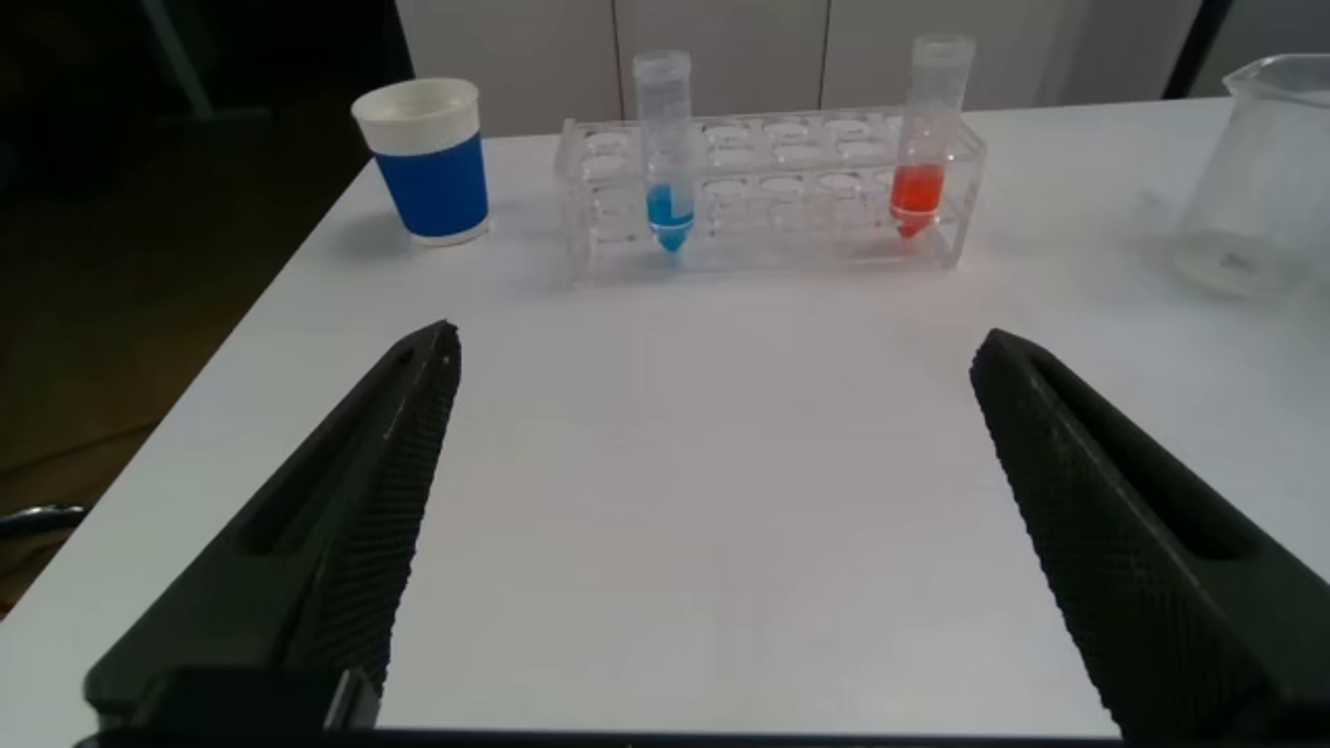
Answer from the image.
Length of the blue-sleeved paper cup located at 427,169 (centimetres)? Answer in JSON.
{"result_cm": 10.6}
With the gripper opened to 14 centimetres, will the blue-sleeved paper cup located at 427,169 fit between the fingers? Answer in JSON.
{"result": true}
The blue-sleeved paper cup located at 427,169 is how far from the camera (centimetres)? Answer in JSON.
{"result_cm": 42.0}
